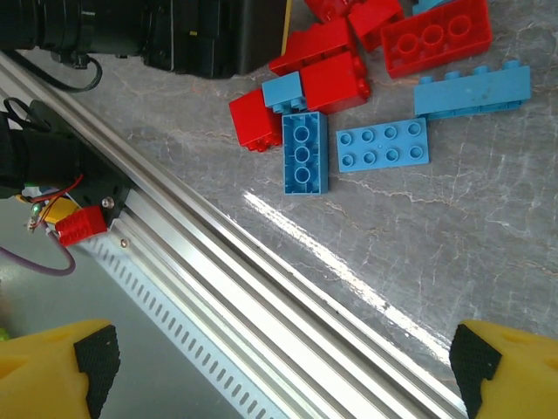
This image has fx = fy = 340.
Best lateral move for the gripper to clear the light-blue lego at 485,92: left.
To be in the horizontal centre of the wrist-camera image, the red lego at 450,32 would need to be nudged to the left.
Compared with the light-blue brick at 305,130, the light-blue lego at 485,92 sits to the right in the photo.
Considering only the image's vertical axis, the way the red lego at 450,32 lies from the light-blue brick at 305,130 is up.
